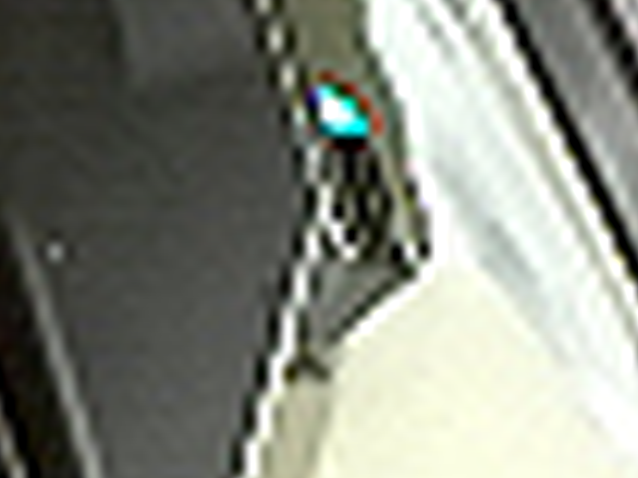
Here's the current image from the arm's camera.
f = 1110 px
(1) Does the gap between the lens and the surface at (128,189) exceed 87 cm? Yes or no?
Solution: No.
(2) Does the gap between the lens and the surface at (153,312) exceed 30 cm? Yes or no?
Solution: Yes.
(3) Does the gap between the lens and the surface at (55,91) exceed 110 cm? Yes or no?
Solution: No.
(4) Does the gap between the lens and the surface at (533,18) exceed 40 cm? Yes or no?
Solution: No.
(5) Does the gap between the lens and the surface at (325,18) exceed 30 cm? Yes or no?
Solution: Yes.
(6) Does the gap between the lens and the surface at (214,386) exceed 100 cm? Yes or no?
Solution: No.
